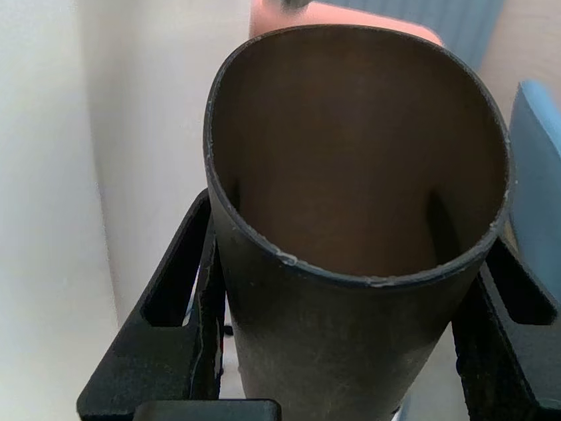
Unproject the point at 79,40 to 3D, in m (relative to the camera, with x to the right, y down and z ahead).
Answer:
(-0.066, -0.056, 0.145)

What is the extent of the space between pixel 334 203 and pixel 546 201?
0.605 m

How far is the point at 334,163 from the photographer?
0.463 feet

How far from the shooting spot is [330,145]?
0.137 meters

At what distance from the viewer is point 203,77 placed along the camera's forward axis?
0.177 metres

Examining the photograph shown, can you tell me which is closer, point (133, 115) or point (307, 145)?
point (307, 145)

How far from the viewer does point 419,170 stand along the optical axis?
126 millimetres

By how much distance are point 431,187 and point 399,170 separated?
0.013 m

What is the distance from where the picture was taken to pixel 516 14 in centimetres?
95.7

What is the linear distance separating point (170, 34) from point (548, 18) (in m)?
1.070

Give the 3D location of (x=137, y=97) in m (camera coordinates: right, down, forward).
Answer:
(-0.053, -0.042, 0.163)

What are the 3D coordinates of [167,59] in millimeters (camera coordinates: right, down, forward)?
(-42, -56, 163)

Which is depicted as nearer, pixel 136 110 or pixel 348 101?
pixel 348 101

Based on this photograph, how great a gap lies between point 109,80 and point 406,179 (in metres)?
0.108

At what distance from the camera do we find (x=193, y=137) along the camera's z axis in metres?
0.188

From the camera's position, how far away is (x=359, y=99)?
12.5cm

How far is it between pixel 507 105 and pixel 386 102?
1126mm

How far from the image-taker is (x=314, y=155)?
139 mm

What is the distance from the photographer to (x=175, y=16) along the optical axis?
0.158 metres
